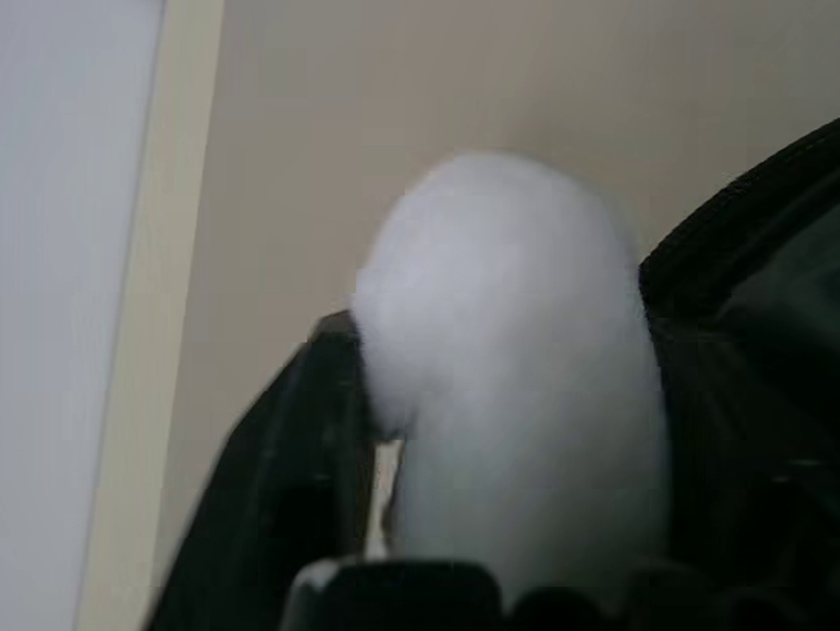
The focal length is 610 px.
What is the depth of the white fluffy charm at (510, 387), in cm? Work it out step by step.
Actual size ≈ 3.5 cm
Endpoints: (374, 410), (656, 364)
Size in pixels = √((656 − 374)² + (410 − 364)²) = 286 px
Depth = focal length × actual size ÷ size in pixels = 610 × 3.5 ÷ 286 = 7.5 cm
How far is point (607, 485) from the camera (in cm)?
6.6
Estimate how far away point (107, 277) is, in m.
0.553
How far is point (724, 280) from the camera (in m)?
0.093
